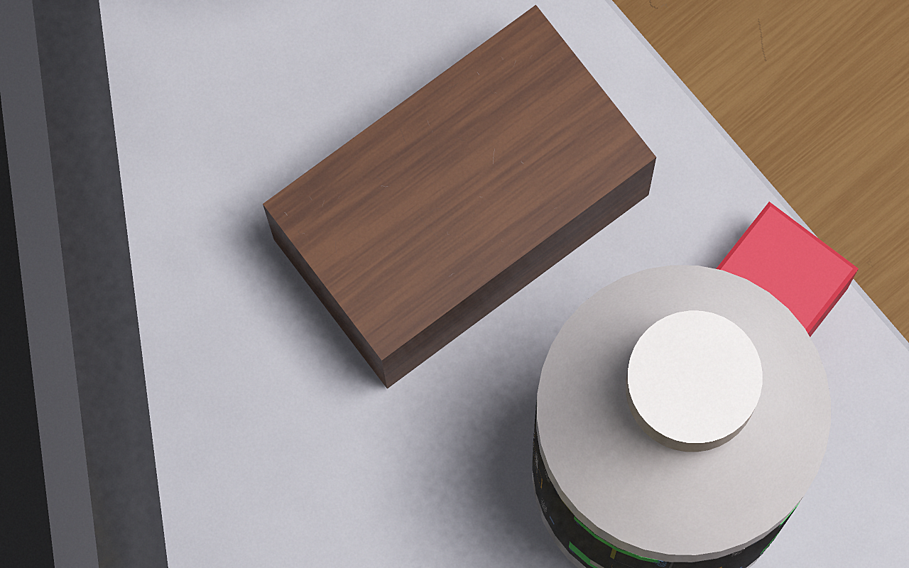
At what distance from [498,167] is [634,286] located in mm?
82

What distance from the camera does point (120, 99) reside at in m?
0.871

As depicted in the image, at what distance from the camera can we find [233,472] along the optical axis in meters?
0.850

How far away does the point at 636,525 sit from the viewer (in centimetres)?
74.1

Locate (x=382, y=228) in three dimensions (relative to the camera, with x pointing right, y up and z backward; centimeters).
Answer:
(-1.9, 1.4, -81.9)

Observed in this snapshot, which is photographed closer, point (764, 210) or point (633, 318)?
point (633, 318)

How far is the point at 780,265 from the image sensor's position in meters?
0.829

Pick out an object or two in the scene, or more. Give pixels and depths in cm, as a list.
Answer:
- block (461, 196): 82.1 cm

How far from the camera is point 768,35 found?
1.689 meters

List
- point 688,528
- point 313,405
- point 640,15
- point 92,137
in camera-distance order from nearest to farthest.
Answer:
point 688,528 → point 92,137 → point 313,405 → point 640,15

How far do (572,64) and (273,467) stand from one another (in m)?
0.134

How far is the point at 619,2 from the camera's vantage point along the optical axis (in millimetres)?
1694

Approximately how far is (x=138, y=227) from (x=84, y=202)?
4.26 inches

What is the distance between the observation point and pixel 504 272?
82.1 centimetres

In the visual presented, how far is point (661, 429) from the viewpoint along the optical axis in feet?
2.318

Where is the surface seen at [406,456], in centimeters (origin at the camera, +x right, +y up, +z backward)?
(-1.3, -4.6, -85.0)

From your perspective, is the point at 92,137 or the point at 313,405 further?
the point at 313,405

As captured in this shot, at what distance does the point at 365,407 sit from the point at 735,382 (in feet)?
0.553
